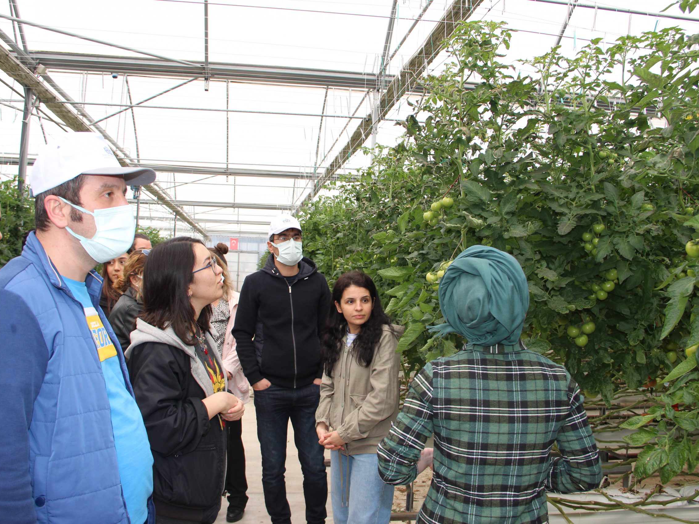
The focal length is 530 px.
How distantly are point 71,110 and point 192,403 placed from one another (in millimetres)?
7456

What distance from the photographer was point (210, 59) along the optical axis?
664 centimetres

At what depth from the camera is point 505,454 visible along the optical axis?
1297mm

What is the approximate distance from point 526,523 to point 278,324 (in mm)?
1900

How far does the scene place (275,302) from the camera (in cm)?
301

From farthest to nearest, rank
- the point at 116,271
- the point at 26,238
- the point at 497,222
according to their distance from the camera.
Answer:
the point at 116,271 → the point at 497,222 → the point at 26,238

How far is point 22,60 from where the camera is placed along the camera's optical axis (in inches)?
252

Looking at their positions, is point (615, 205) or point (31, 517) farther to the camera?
point (615, 205)

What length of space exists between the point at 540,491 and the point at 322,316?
1905 millimetres

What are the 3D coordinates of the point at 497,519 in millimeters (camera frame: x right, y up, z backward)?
(362, -632, -1295)

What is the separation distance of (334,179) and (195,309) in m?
8.25

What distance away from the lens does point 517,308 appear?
127 cm

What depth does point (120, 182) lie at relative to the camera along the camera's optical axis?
134 cm

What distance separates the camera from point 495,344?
133 cm

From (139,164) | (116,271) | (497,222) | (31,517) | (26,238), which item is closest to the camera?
(31,517)

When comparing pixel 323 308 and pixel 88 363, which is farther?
pixel 323 308

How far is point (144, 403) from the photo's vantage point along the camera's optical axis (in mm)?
1621

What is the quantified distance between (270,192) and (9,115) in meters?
8.70

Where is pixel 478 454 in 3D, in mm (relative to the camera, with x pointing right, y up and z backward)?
(316, -473, -1299)

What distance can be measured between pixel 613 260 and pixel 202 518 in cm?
160

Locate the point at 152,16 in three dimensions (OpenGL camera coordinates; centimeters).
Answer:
(-233, 291, -626)

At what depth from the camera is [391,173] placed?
3508mm

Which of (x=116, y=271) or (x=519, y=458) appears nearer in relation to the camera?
(x=519, y=458)
